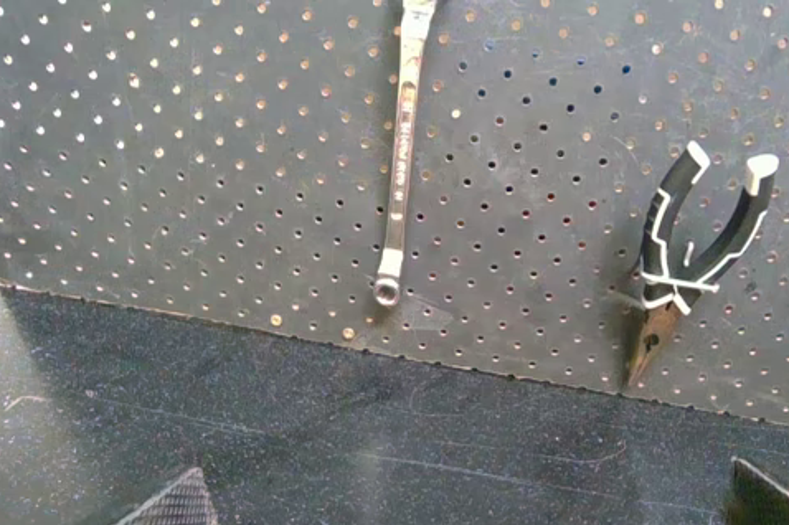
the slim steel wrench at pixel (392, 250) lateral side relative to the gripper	left
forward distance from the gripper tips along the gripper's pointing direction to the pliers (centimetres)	21.7
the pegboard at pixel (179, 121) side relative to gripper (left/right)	left
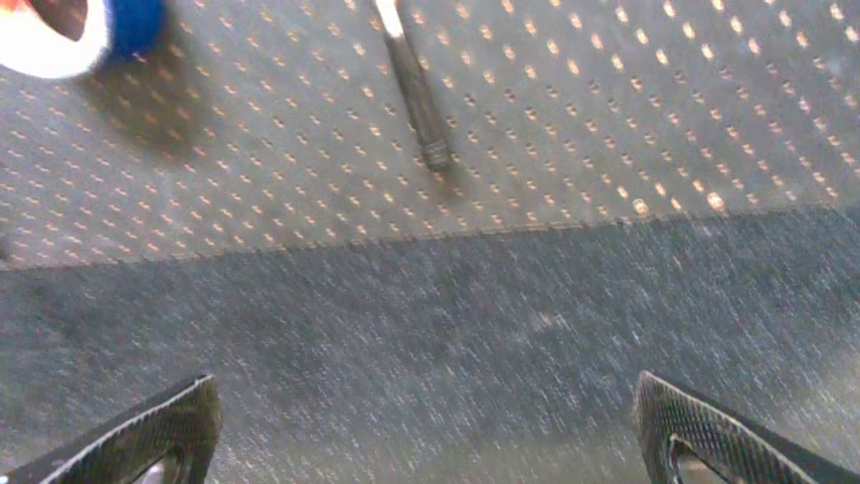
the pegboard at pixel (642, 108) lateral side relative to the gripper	right
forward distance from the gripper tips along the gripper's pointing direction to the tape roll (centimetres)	19.7
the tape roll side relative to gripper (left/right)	left
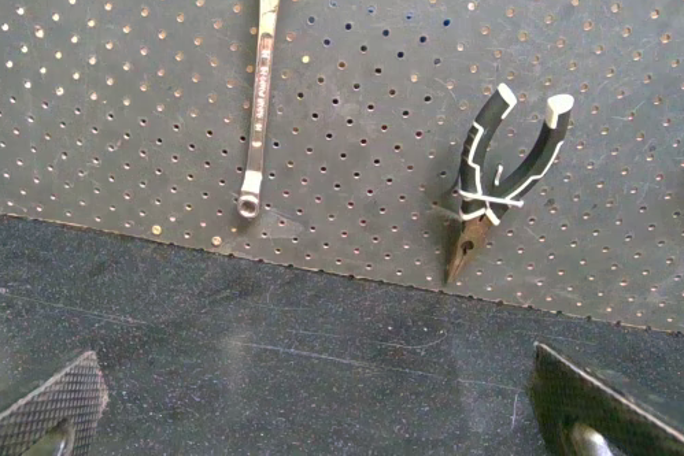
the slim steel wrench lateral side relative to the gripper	left
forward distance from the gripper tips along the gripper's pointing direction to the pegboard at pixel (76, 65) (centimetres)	25.8
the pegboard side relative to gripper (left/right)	left
